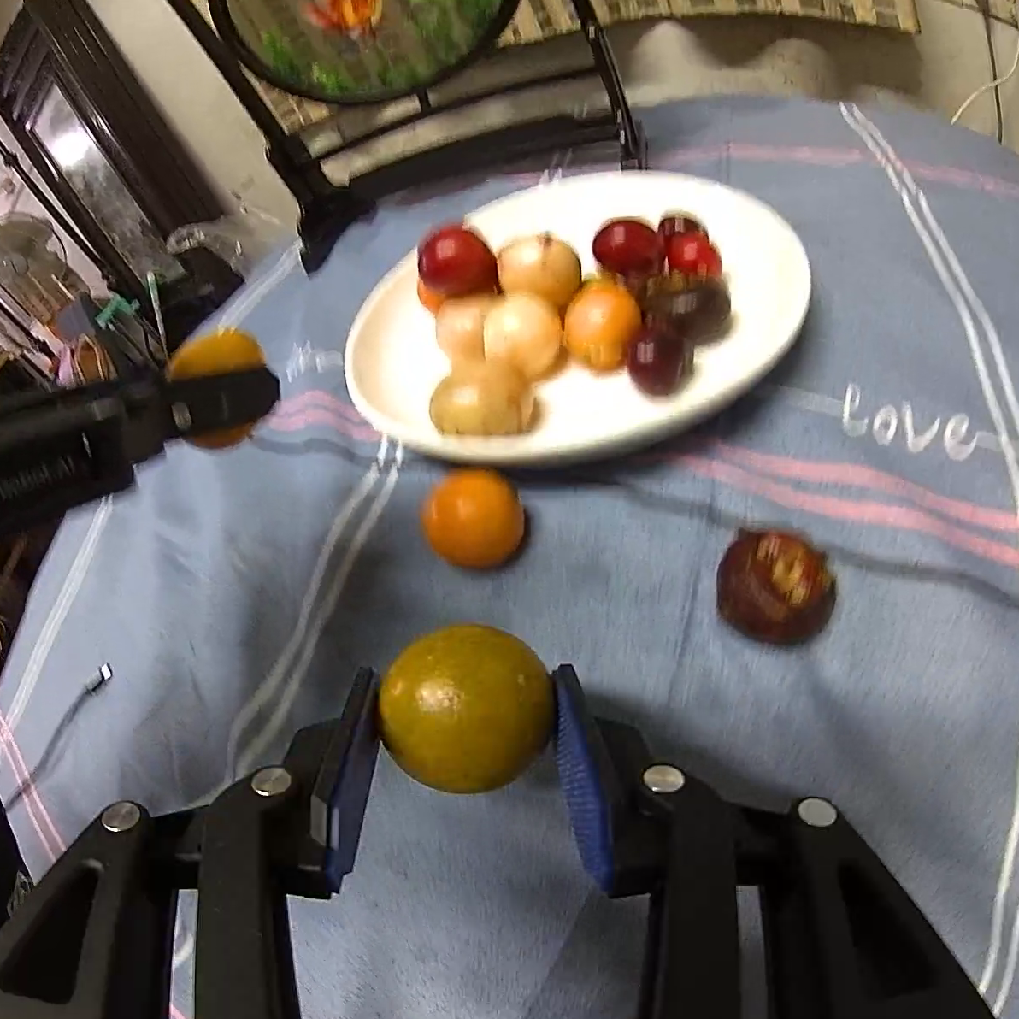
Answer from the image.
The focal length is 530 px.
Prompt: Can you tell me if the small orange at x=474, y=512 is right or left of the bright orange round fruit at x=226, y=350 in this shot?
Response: right

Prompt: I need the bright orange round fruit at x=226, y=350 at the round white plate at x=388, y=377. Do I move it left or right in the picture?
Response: right

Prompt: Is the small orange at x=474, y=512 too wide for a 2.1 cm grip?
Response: yes

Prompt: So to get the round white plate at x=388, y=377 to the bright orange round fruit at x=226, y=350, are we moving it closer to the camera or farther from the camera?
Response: closer

